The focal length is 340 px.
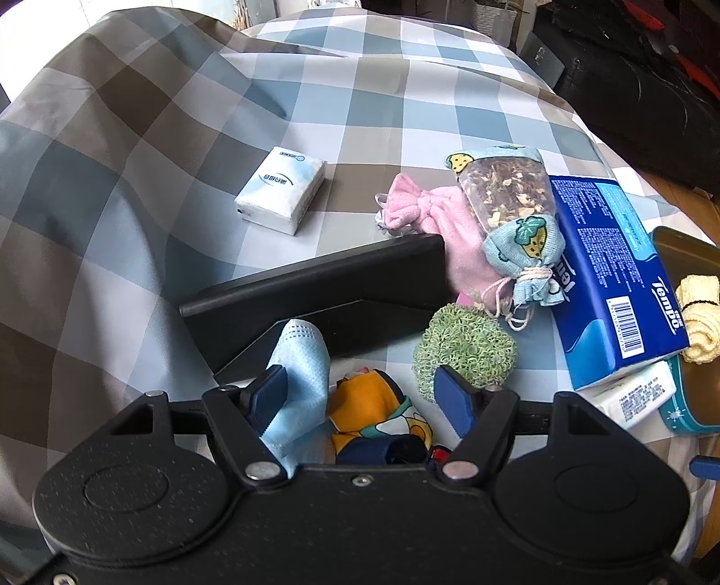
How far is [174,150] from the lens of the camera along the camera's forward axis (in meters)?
0.237

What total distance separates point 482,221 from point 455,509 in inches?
6.84

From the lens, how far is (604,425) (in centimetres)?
6.9

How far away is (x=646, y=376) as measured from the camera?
15.4 cm

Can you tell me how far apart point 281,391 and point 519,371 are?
16.5cm

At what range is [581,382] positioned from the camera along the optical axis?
188 mm

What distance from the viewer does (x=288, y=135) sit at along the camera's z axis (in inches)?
12.65

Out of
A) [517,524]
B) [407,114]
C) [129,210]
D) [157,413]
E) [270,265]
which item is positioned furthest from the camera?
[407,114]

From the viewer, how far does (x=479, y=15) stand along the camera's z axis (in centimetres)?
71.5

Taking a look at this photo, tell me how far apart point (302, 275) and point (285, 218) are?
0.083m

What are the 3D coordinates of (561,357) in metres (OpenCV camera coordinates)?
(0.145, 0.047, 0.214)

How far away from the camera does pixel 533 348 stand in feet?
0.717

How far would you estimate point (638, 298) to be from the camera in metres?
0.168

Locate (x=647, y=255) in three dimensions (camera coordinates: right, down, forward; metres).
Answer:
(0.212, -0.029, 0.183)

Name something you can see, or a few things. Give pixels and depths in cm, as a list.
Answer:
- green fuzzy ball [464,351]: 17.3 cm
- small tissue packet [281,191]: 25.5 cm
- light blue face mask [302,369]: 14.6 cm
- pink pouch [432,216]: 21.5 cm
- dried-flower sachet [509,212]: 18.1 cm
- black box [324,293]: 19.3 cm

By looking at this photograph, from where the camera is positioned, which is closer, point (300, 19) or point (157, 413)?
point (157, 413)

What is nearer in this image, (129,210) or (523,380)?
(129,210)

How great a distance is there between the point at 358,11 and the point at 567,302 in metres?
0.602
